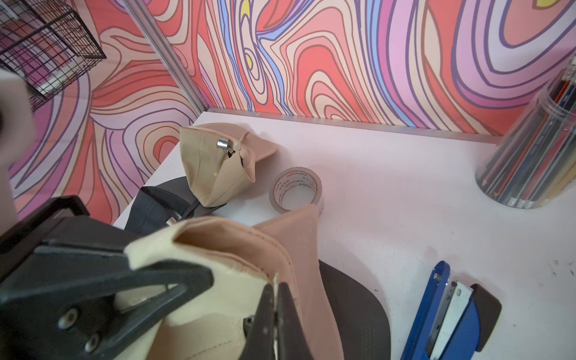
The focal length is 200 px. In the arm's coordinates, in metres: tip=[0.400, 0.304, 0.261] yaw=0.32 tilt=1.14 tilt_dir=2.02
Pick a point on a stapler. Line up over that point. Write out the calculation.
Stapler: pixel (448, 317)
Where the gripper would land: (325, 330)
Error right in the picture ~ 0.146 m
Error up in the picture ~ 0.009 m
Picture right, in the arm's axes = (cos(yaw), sin(yaw)) = (cos(0.32), sin(0.32)) = (0.949, 0.315)
Picture up, in the arm's axes = (-sin(yaw), cos(yaw)) = (-0.315, 0.949)
Move = error right * picture right + error up * picture up = 0.146 * (0.949, 0.315) + 0.009 * (-0.315, 0.949) = (0.136, 0.055) m
Goal = tip + move = (0.400, 0.304) + (0.136, 0.055) = (0.536, 0.359) m
Length of the move = sqrt(0.136**2 + 0.055**2) = 0.147 m
Lined up before moving (within 0.02 m)? 0.147 >= 0.02, so no
